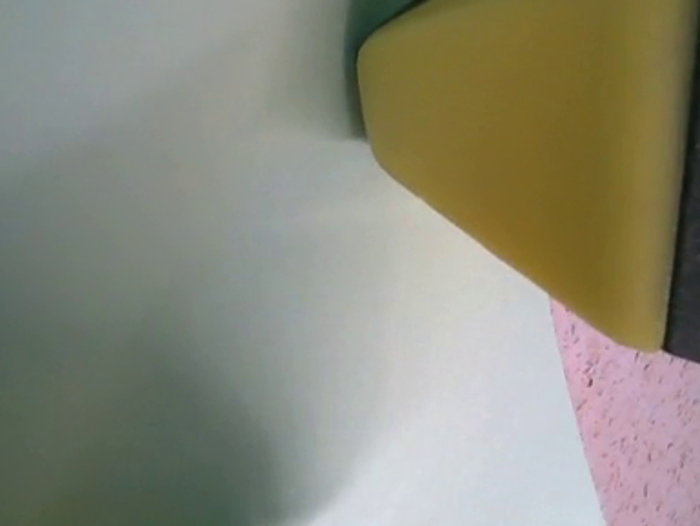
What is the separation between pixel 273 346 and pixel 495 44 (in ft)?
0.142

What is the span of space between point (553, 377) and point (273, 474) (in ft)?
0.237

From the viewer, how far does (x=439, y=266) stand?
0.346ft

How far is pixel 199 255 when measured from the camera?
7.5 cm

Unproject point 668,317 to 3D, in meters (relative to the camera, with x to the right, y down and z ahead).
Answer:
(0.027, 0.005, 0.062)

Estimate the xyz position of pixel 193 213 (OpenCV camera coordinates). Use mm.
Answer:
(-16, -5, 73)

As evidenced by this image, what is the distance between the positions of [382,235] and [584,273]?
3.5 centimetres

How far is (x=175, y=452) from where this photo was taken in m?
0.079

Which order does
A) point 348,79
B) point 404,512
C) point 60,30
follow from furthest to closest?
1. point 404,512
2. point 348,79
3. point 60,30

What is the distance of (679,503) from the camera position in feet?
0.780

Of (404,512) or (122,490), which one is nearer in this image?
(122,490)

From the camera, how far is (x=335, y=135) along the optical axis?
84 mm

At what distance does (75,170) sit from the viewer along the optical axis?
6.3 cm

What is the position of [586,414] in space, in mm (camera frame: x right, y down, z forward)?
(53, 34, 159)

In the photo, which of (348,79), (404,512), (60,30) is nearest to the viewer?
(60,30)

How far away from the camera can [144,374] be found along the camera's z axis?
0.073m

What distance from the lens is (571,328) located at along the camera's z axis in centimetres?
14.2

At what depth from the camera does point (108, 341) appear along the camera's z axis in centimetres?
6.9

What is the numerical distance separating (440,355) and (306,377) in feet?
0.095

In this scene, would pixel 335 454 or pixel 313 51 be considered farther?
pixel 335 454

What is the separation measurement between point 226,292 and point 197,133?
0.018 metres

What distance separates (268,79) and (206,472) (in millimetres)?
46
